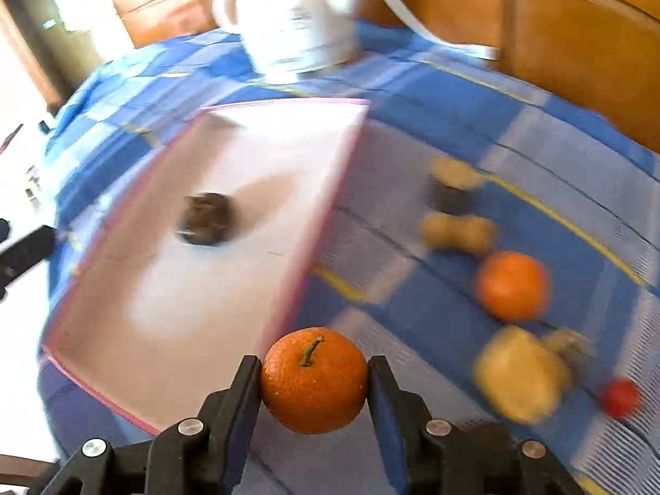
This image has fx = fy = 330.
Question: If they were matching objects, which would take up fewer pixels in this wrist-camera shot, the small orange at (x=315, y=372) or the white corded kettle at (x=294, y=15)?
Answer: the white corded kettle

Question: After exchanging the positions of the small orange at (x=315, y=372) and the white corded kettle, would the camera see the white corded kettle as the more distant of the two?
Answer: no

